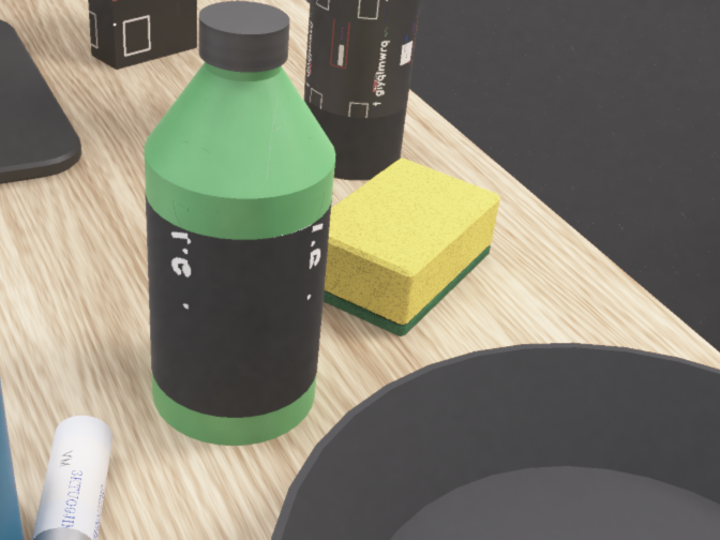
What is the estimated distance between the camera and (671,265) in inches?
78.35

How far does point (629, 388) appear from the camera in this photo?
1.303 feet

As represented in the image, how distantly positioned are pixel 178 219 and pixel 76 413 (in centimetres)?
10.9

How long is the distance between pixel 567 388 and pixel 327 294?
0.430 feet

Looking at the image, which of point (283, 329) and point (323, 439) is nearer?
point (323, 439)

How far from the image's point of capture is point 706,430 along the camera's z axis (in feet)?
1.29

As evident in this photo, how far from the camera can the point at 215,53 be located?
0.33 m

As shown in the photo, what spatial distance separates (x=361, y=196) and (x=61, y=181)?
173mm

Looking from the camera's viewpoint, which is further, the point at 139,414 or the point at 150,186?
the point at 139,414

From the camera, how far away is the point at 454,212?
1.606ft

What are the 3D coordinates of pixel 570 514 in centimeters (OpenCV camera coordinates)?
(7.9, 9.2, 37.8)

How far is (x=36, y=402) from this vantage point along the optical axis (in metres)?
0.41

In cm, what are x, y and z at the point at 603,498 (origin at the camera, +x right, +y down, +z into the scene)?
(9.4, 8.8, 38.6)

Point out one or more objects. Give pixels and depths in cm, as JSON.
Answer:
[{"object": "sponge", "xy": [405, 243], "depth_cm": 46.3}, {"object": "bottle", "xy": [237, 237], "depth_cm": 34.2}]

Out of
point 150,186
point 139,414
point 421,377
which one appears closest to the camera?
point 150,186

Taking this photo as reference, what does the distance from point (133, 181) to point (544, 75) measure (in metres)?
2.30

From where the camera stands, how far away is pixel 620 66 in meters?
2.82

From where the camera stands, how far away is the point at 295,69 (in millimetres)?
702
